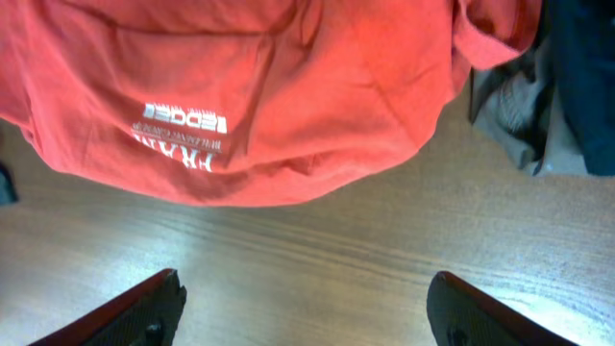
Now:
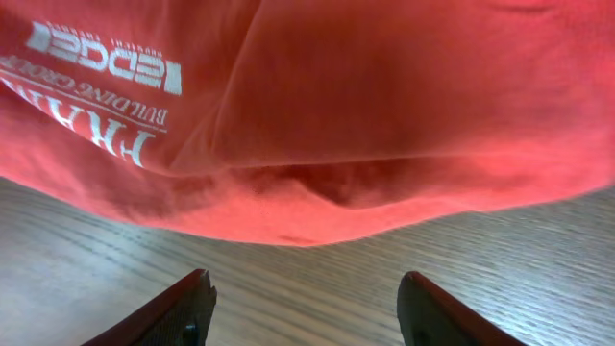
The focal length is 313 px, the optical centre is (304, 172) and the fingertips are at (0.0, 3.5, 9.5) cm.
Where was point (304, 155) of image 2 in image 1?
[290, 154]
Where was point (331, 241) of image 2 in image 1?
[310, 198]
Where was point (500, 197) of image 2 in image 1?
[376, 164]
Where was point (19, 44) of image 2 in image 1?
[140, 115]
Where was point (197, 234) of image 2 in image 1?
[239, 205]
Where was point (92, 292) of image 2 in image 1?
[177, 256]
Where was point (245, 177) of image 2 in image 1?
[262, 170]
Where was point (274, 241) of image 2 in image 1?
[280, 203]
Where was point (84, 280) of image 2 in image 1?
[171, 248]
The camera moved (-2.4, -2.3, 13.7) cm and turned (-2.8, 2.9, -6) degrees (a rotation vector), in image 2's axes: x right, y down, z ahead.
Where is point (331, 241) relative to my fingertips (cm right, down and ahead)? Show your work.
Match in image 1: (310, 198)
Lens distortion: small
Corrected for the turn = (310, 198) rotated by (2.8, -2.9, 6) degrees = (292, 182)
Parallax in y = 182 − 241 = -59 px
Pixels from centre = 182 − 172 = 10 px
Depth = (focal length × move down − pixels from centre × move ahead) / parallax = (313 × (-2.3) − 10 × 13.7) / (-59) = (-719.9 − 137) / (-59) = -856.9 / (-59) = 14.5 cm
Right of the camera = (x − centre x) × depth / focal length = (331 − 304) × 14.5 / 313 = 1.3 cm
Down from the camera = (y − centre y) × depth / focal length = (241 − 172) × 14.5 / 313 = 3.2 cm
Offset = (right, down, depth) − fingertips = (1.3, 3.2, 14.5) − (0.0, 3.5, 9.5) = (1.3, -0.3, 5.0) cm
Between the fingers? no
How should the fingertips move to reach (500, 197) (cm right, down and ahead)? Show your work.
Match in image 1: (376, 164)
Lens distortion: small
Corrected for the turn = (376, 164) rotated by (2.8, -2.9, 6) degrees = (361, 156)
Parallax in x = 361 − 500 = -139 px
Pixels from centre = 361 − 304 = 57 px
Depth = (focal length × move right − pixels from centre × move ahead) / parallax = (313 × (-2.4) − 57 × 13.7) / (-139) = (-751.2 − 780.9) / (-139) = -1532.1 / (-139) = 11.0 cm
Right of the camera = (x − centre x) × depth / focal length = (500 − 304) × 11.0 / 313 = 6.9 cm
Down from the camera = (y − centre y) × depth / focal length = (197 − 172) × 11.0 / 313 = 0.9 cm
Offset = (right, down, depth) − fingertips = (6.9, 0.9, 11.0) − (0.0, 3.5, 9.5) = (6.9, -2.6, 1.5) cm
Between the fingers? no
